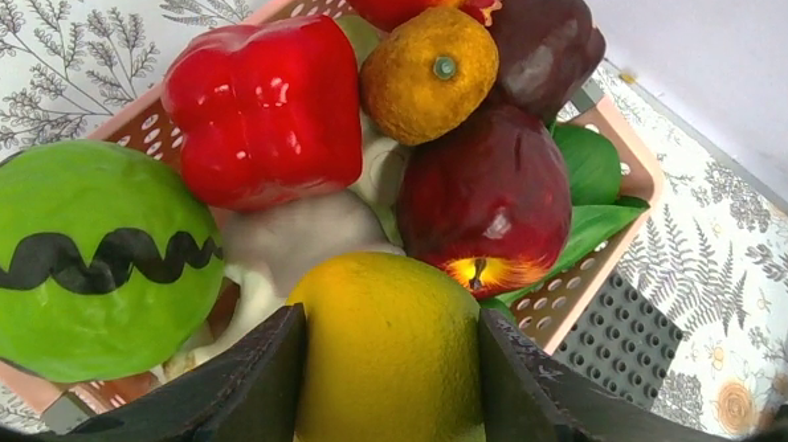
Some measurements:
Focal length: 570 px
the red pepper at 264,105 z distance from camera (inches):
7
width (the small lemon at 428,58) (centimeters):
5
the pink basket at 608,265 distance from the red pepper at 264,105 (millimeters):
202
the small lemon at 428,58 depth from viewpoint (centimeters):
20
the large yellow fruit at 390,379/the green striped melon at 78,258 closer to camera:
large yellow fruit
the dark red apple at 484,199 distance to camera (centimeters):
21
